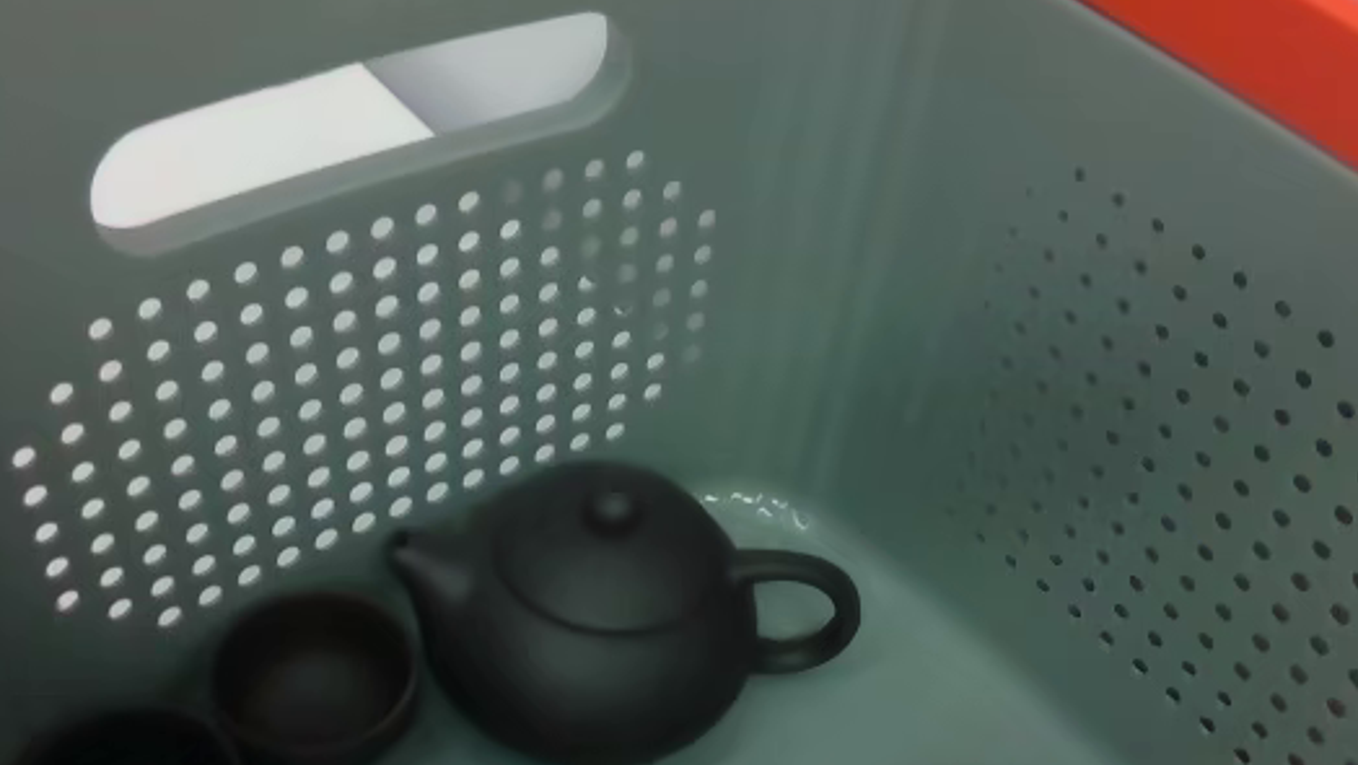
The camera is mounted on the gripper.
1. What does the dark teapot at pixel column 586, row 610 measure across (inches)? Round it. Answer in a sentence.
Side to side, the width of the dark teapot at pixel column 586, row 610 is about 3 in.
